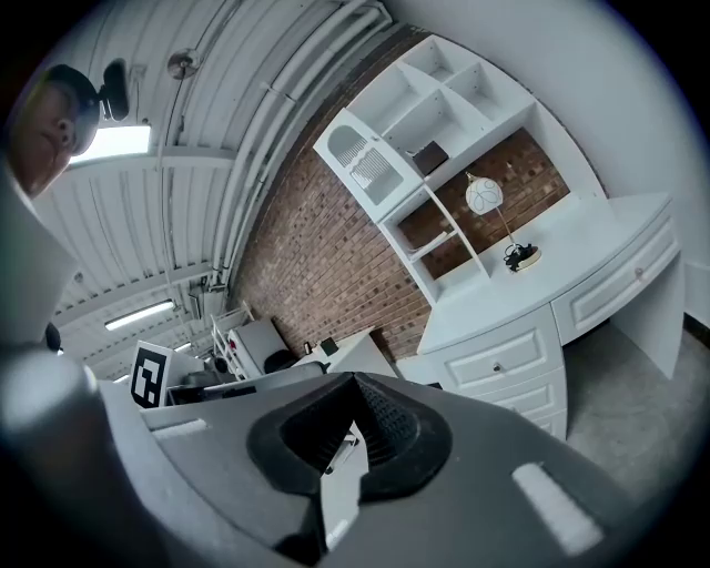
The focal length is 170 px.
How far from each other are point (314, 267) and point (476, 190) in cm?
137.2

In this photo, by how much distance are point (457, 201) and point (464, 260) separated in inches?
13.83

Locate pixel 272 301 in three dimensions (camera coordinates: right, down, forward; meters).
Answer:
(-1.139, 0.192, 2.153)

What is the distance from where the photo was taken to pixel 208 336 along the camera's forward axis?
298.9cm

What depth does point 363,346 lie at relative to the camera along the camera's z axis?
1.180m

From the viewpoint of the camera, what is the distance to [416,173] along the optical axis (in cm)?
63.3

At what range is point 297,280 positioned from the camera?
1.737 meters

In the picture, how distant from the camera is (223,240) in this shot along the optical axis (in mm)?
1898

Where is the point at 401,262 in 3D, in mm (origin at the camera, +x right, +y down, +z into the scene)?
(312, -170, 1123)

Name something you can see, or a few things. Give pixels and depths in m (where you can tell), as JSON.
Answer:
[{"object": "book", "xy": [430, 158], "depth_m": 0.574}, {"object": "lamp", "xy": [484, 196], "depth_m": 0.444}, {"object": "desk", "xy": [521, 311]}]

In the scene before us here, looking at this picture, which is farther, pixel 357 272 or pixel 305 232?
pixel 305 232

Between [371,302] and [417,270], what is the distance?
0.599 meters

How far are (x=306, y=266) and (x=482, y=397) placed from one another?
1597 millimetres

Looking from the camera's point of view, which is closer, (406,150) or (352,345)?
(406,150)

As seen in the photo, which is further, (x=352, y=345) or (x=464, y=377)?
(x=352, y=345)

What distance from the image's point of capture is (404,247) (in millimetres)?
843

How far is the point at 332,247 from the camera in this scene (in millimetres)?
1386

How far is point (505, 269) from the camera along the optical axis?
22.53 inches
